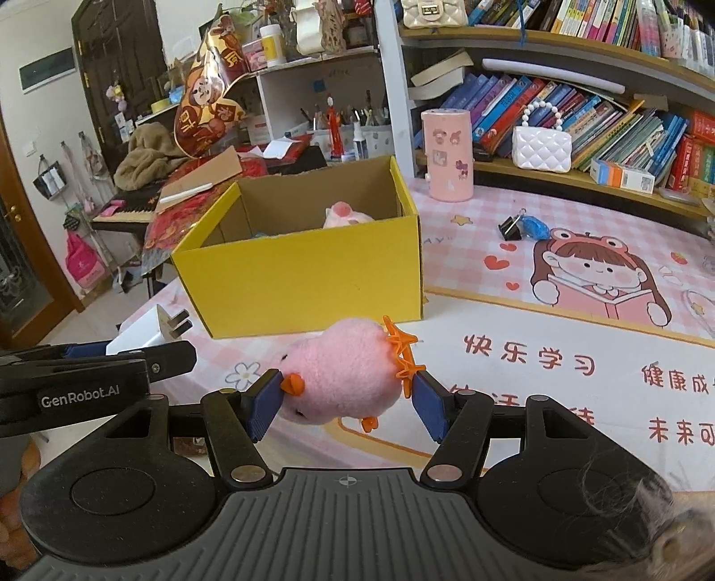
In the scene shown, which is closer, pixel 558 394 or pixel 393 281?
pixel 558 394

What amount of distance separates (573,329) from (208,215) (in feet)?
1.41

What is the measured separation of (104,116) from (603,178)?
261.2 centimetres

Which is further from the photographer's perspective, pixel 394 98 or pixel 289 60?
pixel 289 60

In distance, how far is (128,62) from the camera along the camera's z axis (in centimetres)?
121.1

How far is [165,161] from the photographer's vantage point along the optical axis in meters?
0.99

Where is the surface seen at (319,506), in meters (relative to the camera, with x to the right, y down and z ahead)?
(-0.004, 0.036, 0.049)

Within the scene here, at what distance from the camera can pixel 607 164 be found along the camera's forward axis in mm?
462

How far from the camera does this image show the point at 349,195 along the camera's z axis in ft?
1.53

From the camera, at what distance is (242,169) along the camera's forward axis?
0.76 m

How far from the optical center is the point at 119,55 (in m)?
1.19

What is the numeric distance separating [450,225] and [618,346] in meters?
0.31

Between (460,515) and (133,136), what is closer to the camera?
(460,515)

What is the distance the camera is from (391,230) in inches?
10.80

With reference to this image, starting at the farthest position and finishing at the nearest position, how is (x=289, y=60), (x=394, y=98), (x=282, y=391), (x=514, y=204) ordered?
(x=289, y=60) → (x=394, y=98) → (x=514, y=204) → (x=282, y=391)

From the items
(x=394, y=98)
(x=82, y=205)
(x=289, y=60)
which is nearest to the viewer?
(x=394, y=98)

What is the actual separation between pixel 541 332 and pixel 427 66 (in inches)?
25.07

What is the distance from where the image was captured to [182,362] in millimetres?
160

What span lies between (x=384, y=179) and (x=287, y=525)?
457mm

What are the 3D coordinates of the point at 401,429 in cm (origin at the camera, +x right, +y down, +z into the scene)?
(4.4, 10.4, 24.5)

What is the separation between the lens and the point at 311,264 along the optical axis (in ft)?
0.97

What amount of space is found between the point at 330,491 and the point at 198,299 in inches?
12.41

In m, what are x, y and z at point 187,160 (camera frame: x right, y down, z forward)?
(-0.564, -0.490, 1.031)
